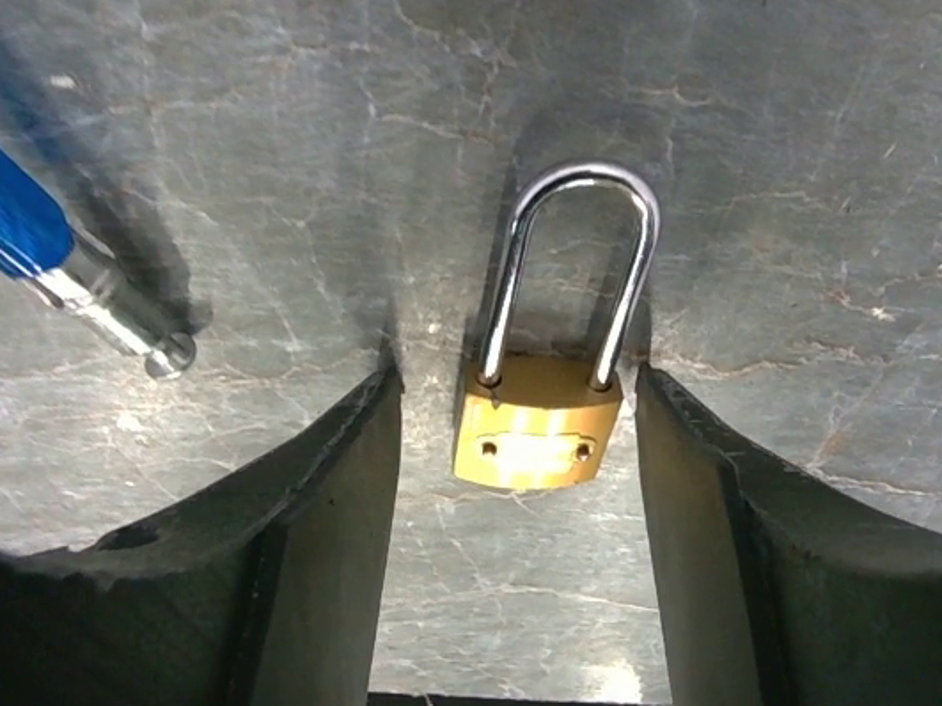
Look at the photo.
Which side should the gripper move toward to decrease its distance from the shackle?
right
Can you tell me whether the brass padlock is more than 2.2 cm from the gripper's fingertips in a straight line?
no
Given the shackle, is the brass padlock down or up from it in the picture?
down
